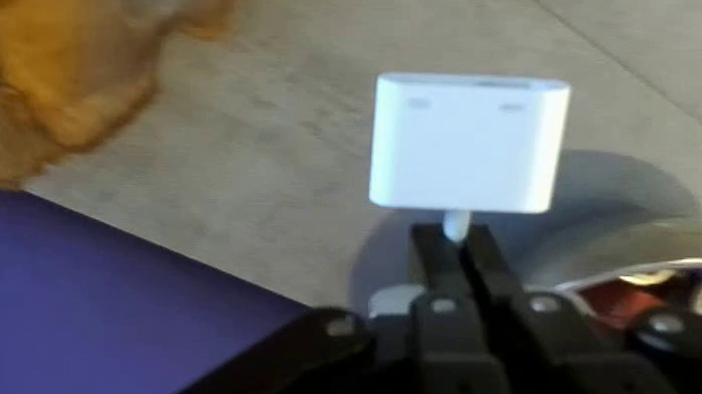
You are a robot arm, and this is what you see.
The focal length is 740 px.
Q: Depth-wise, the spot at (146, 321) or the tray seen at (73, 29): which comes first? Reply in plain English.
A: Looks like the tray seen at (73, 29).
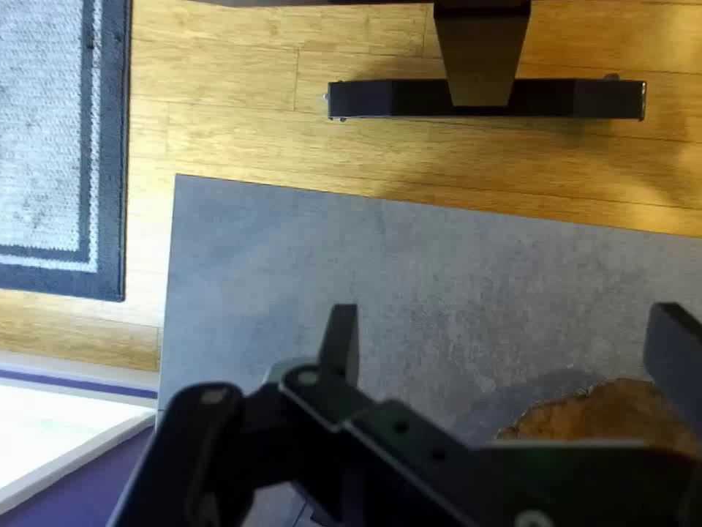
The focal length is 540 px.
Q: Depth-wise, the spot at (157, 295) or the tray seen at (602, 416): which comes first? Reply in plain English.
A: Looks like the tray seen at (602, 416).
